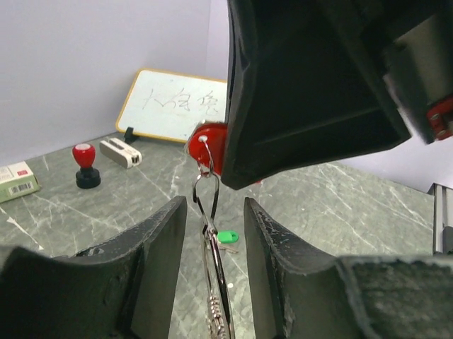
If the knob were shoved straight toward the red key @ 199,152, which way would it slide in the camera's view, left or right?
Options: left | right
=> right
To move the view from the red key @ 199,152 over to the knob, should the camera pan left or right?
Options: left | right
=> left
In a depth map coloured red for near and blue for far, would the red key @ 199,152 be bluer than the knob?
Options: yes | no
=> no
